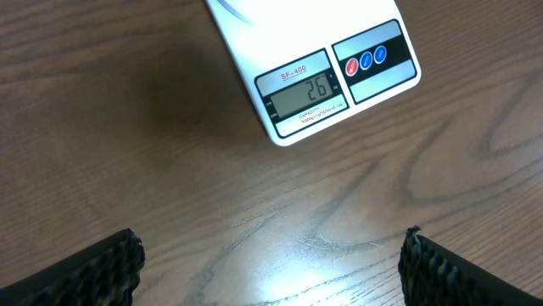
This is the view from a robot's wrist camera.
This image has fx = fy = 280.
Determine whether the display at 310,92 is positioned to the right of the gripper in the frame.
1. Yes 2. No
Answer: 1
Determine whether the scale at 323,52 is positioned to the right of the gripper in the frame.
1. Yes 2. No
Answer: 1
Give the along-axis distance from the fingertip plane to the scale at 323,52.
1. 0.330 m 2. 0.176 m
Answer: 2
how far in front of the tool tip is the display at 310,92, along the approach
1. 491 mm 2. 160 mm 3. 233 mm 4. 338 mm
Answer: 2
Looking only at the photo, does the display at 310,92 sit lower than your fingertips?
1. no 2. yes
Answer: 1
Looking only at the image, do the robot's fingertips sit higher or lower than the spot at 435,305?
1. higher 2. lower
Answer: 1
